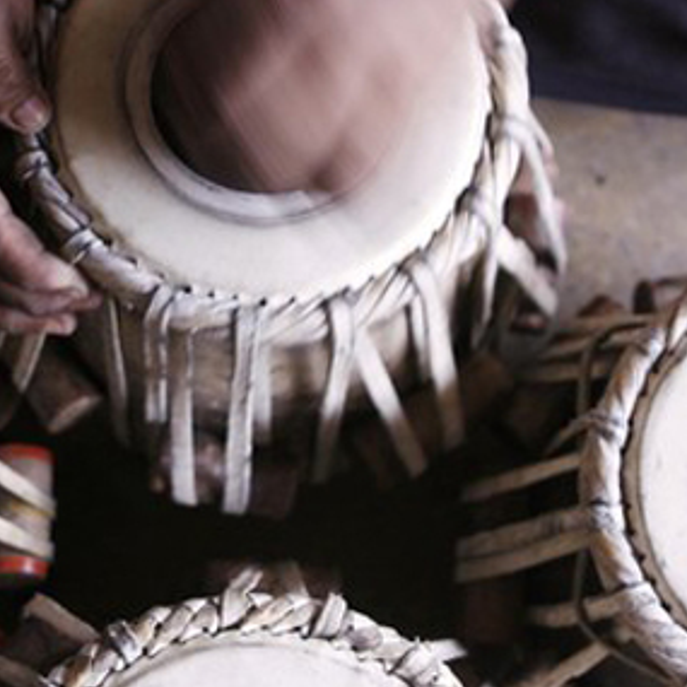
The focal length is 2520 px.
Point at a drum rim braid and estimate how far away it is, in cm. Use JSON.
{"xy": [319, 309], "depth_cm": 79.1}
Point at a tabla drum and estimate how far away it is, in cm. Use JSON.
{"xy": [273, 263], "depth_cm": 77.9}
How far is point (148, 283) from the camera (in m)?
0.782
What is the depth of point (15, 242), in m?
0.793
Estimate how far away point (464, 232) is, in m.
0.796
